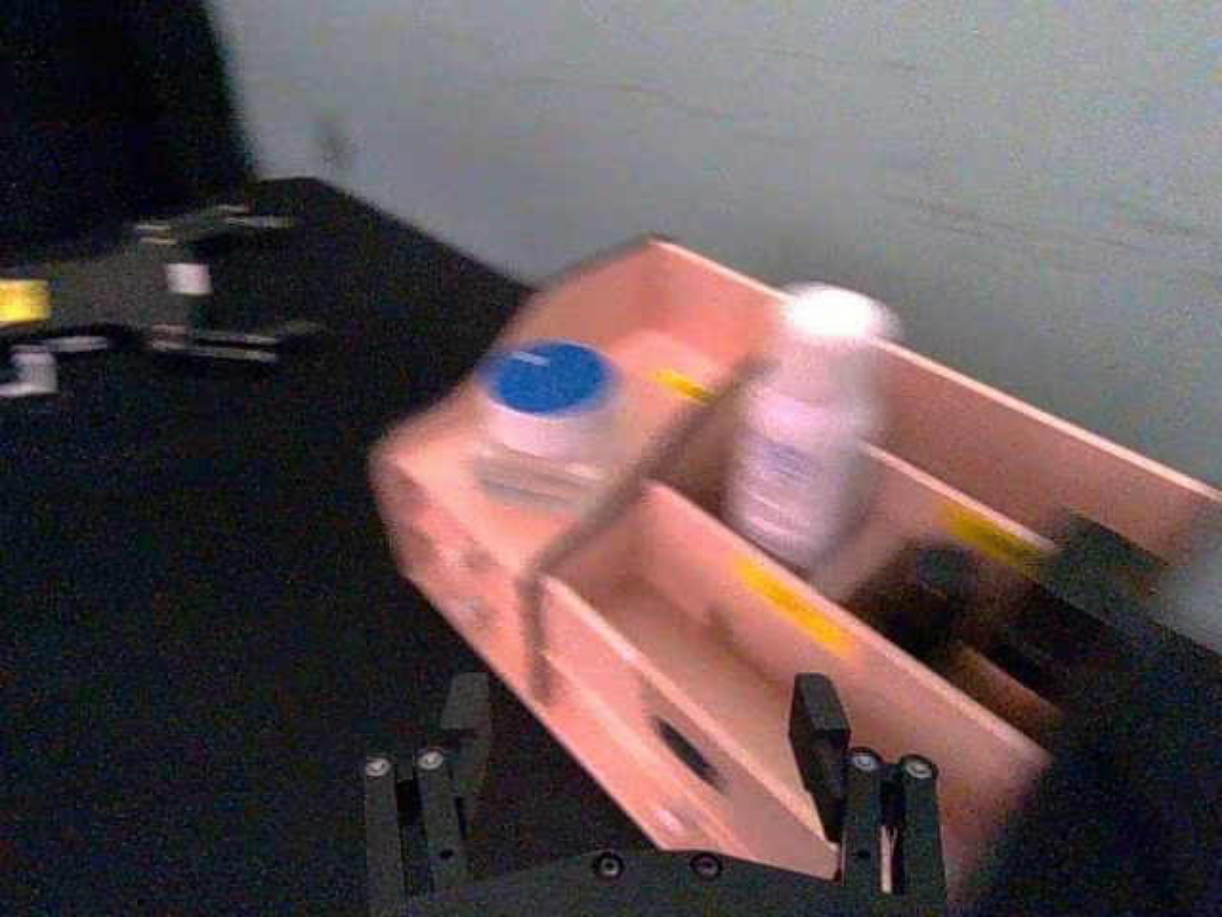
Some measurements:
**Question:** how wide the bottle seen at <795, 488> is?
**Answer:** roughly 1.7 inches

**Question:** longest dimension the bottle seen at <795, 488>
**Answer:** Somewhere around 4.0 inches.

**Question:** How far away from the viewer does the bottle seen at <795, 488> sit?
**Answer:** The bottle seen at <795, 488> sits about 10.4 inches away.

**Question:** What distance is the round blue lid from the camera at?
**Answer:** Around 12.0 inches.

